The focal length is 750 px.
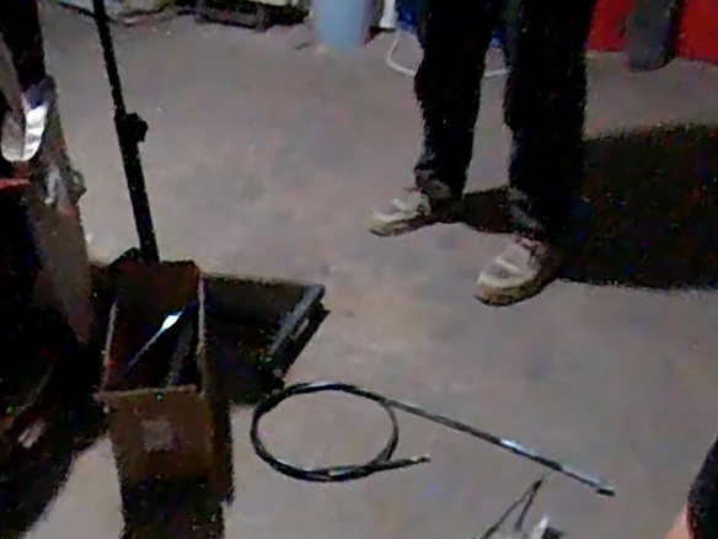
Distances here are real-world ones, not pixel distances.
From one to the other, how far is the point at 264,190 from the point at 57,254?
110.5cm

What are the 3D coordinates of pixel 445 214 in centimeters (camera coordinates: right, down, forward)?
(22.8, -14.4, 196.6)

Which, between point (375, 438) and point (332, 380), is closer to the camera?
point (375, 438)

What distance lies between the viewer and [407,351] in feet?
5.03

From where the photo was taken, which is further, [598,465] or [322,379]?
[322,379]

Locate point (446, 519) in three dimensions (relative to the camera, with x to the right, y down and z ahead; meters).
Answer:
(0.141, 0.402, 1.199)

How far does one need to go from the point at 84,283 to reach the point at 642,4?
3.764 feet

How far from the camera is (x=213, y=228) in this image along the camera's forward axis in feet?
6.42

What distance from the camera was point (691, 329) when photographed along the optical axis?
1527 mm

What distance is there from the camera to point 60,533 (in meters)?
1.15

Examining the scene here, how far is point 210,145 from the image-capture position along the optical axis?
2.29 m

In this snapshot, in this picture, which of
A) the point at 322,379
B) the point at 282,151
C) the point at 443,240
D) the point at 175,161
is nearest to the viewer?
the point at 322,379

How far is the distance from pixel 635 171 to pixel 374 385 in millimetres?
824

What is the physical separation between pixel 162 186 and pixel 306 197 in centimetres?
44.4

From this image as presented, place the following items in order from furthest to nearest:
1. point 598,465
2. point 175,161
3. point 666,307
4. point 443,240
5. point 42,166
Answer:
1. point 175,161
2. point 443,240
3. point 666,307
4. point 598,465
5. point 42,166

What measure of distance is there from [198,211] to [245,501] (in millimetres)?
1029

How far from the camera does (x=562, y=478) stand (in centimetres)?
125.8

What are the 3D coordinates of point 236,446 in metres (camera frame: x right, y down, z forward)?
(-0.207, 0.299, 1.263)

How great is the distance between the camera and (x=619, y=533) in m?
1.16

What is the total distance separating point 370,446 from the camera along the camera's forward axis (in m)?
1.30

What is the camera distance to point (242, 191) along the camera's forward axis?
2.21 m

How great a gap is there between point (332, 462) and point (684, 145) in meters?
1.05

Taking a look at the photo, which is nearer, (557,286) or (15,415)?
(15,415)
